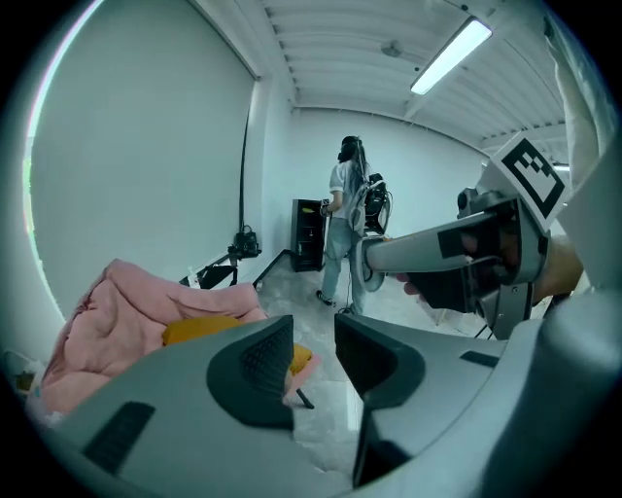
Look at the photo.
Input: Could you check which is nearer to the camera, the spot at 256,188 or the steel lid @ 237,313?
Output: not in view
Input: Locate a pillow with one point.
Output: 199,329
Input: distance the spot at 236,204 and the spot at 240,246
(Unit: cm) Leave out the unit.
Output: 46
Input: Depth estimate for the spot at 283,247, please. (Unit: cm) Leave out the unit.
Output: 264
